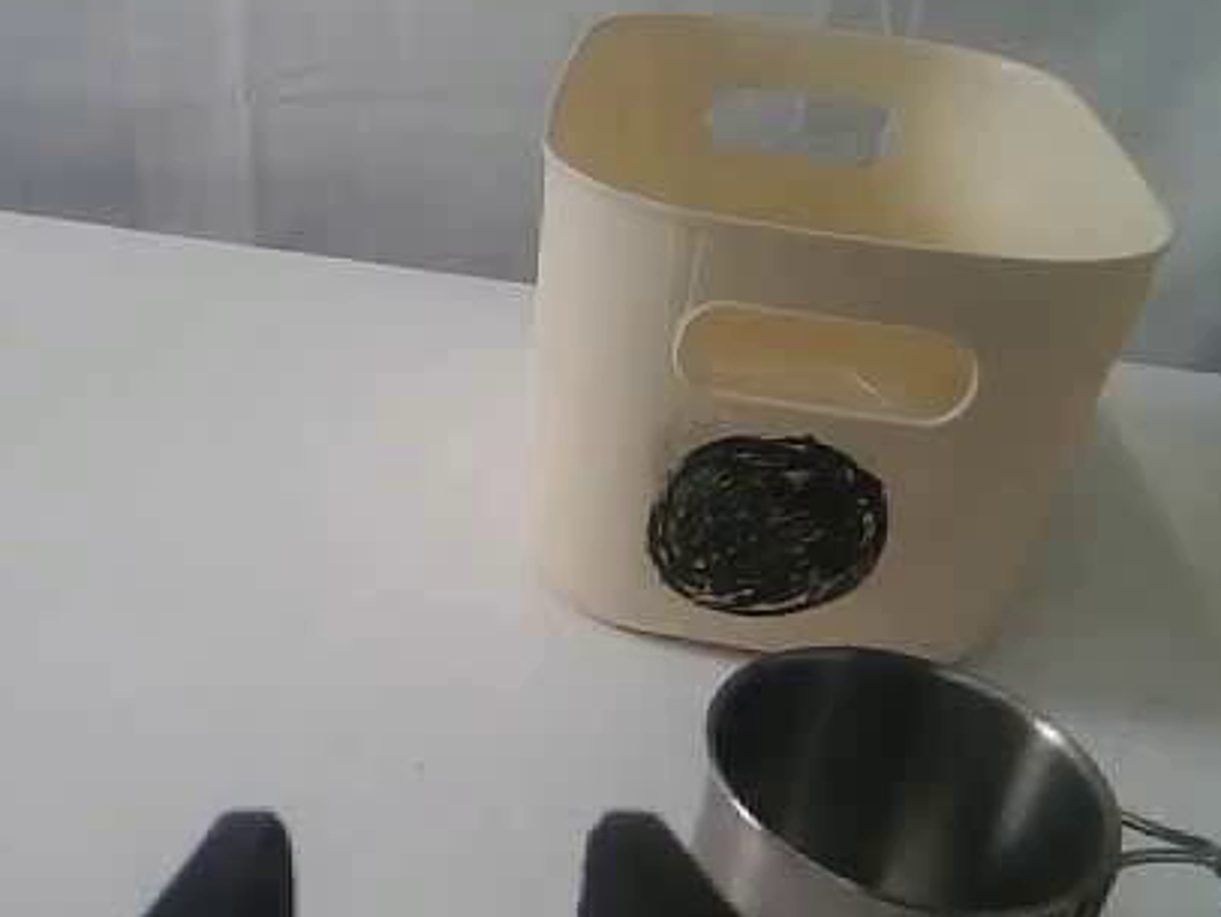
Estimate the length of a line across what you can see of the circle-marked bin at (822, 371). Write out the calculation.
Actual size ≈ 15.3 cm
Edges: (538, 307), (1102, 376)
Apparent size = √((1102 − 538)² + (376 − 307)²) = 568 px
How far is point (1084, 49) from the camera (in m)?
0.676
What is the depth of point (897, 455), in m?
0.408
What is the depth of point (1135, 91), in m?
0.681
